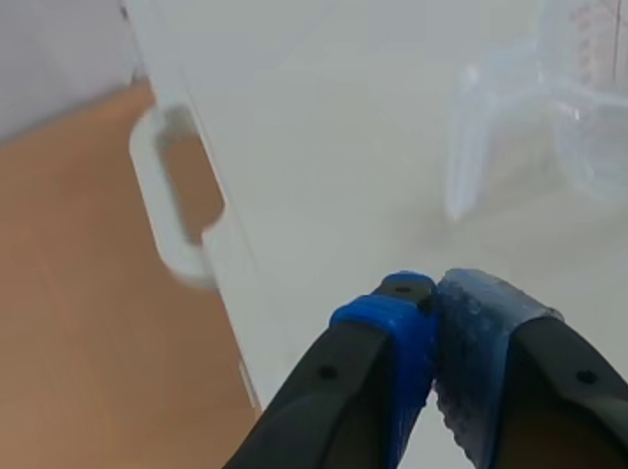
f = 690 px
Q1. What distance is point column 60, row 295 from the camera at (centimeters)?
A1. That's 68.0 centimeters.

Q2. Given point column 474, row 158 and point column 465, row 425, return the one closer to the camera.
A2. point column 465, row 425

Q3. Identify the one closer to the camera: point column 294, row 143 or point column 602, row 389.
A3. Closer: point column 602, row 389

Q4. Does the gap between the lens and point column 430, row 338 exceed 20 centimeters? Yes or no?
A4. No.

